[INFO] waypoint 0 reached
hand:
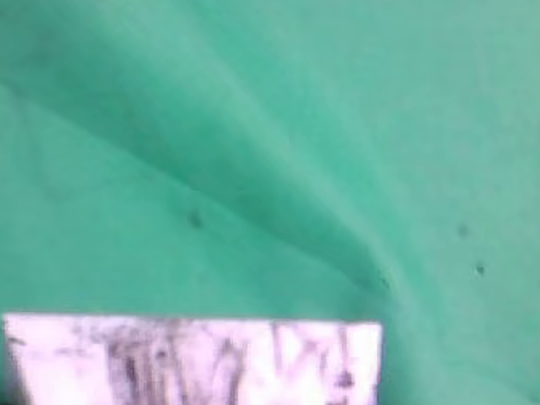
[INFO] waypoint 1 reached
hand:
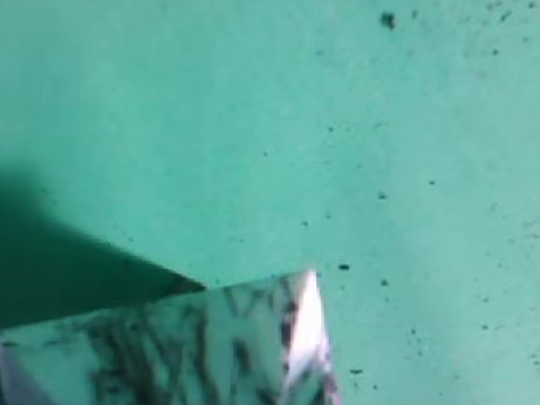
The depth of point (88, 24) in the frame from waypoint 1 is 8 inches.
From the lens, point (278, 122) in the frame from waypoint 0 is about 9 inches away.
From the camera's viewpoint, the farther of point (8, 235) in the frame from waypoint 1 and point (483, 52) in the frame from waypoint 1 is point (483, 52) in the frame from waypoint 1.
